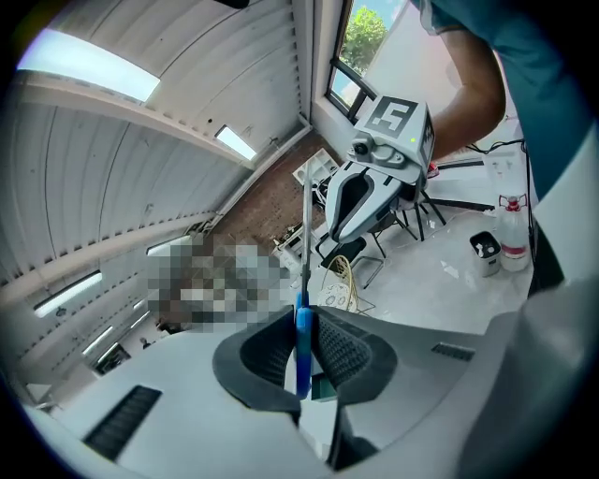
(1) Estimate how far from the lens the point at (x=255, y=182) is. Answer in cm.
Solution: 652.8 cm
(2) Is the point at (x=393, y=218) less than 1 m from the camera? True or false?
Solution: false
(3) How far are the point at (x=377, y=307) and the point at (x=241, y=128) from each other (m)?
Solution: 5.669 m
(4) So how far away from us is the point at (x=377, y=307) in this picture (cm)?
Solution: 212.8 cm
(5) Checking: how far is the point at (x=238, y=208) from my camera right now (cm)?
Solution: 691.1 cm
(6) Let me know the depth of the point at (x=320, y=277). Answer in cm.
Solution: 446.8 cm
